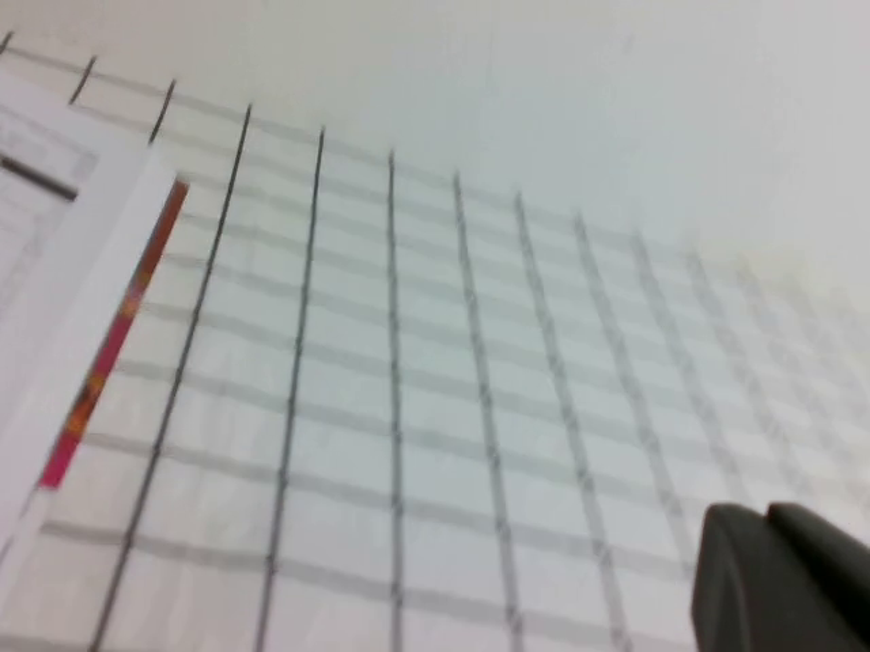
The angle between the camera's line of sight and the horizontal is 34 degrees.
